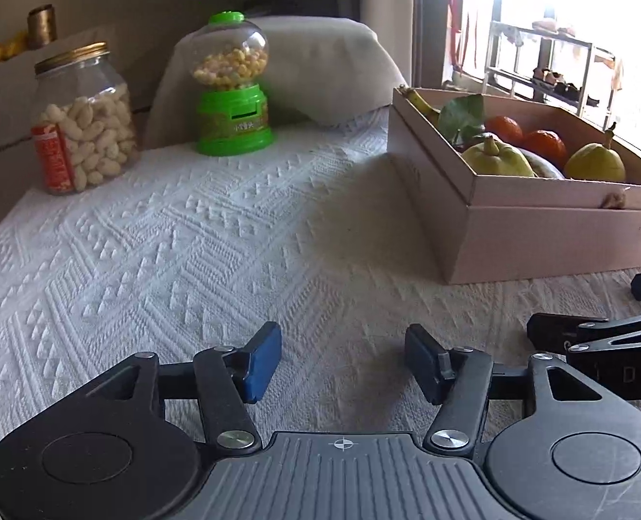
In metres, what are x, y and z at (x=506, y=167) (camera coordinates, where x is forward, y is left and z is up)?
(0.168, -0.097, 0.048)

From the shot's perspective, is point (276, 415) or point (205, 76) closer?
point (276, 415)

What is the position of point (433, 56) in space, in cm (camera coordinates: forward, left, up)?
(93.0, -33.3, 61.3)

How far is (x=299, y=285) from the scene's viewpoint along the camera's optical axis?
0.651 ft

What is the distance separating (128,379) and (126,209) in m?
0.23

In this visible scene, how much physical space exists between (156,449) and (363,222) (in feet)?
0.69

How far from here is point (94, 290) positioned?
195 mm

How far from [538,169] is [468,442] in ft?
0.86

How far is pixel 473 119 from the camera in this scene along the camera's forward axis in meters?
0.28

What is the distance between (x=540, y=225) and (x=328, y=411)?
0.14 meters

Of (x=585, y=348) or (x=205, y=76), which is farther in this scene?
(x=205, y=76)

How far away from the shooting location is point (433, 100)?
313 millimetres

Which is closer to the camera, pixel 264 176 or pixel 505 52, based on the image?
pixel 264 176

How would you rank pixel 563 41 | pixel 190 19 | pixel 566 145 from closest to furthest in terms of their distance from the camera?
pixel 566 145
pixel 190 19
pixel 563 41

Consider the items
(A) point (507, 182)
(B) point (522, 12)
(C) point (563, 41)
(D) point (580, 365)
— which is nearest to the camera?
(D) point (580, 365)

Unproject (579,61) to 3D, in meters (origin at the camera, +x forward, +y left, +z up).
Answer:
(1.487, -1.501, 1.157)

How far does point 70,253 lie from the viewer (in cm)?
22.6

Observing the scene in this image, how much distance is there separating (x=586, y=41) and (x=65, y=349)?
2.22m

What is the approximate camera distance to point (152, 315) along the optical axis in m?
0.18

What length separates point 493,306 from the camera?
18.1 cm

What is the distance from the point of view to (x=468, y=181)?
0.536 ft

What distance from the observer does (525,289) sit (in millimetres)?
189

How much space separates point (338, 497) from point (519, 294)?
17.8cm
